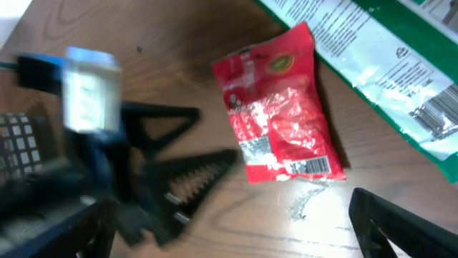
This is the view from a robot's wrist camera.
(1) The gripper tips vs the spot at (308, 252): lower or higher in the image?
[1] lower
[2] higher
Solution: 2
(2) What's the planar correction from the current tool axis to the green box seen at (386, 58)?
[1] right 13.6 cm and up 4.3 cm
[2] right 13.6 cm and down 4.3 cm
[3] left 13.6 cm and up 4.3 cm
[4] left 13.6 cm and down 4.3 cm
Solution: 1
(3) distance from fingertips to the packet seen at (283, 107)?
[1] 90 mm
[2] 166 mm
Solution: 2
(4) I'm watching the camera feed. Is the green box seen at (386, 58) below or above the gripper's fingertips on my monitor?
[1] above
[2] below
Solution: 1
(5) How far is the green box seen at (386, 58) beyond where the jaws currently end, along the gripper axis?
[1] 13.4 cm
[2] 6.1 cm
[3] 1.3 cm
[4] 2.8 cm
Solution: 1
